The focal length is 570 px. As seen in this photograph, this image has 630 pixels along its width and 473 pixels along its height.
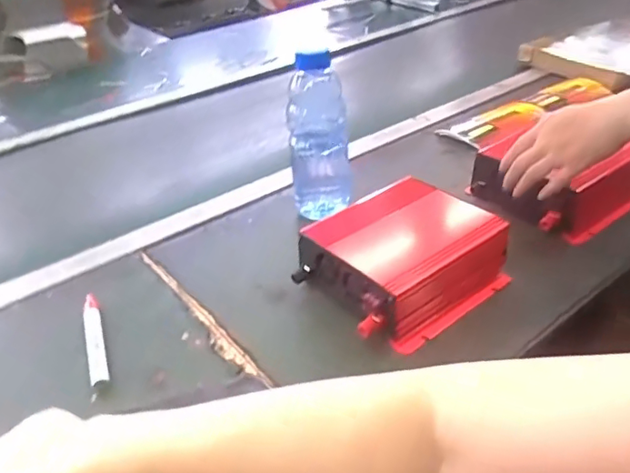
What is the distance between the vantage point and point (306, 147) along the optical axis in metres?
0.66

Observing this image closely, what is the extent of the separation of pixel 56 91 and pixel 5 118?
0.480ft

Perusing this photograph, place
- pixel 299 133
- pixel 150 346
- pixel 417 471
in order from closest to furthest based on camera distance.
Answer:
pixel 417 471, pixel 150 346, pixel 299 133

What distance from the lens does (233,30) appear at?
1.48 metres

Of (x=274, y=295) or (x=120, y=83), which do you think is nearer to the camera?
(x=274, y=295)

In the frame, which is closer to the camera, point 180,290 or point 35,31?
point 180,290

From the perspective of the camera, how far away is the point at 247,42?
148.4 cm

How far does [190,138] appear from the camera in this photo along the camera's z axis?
38.85 inches

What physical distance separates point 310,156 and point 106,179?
1.511 ft

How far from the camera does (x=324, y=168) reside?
68.8 centimetres

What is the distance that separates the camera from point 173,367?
0.52 m

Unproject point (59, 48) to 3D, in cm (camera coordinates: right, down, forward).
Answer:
(-54.9, -40.4, 121.3)

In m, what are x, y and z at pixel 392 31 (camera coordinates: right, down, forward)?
(0.184, -0.489, 1.340)

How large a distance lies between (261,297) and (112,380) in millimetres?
162

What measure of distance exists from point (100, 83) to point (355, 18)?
698 millimetres

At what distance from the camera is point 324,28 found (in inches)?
55.78

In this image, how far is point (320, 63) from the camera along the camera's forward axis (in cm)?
61.0

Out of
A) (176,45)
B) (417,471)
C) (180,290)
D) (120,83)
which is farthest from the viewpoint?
(176,45)

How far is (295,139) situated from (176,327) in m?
0.25

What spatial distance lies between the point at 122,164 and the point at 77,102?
0.27 meters

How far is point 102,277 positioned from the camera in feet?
2.06

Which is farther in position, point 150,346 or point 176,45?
point 176,45

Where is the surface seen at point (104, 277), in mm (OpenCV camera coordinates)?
(-234, 46, 629)
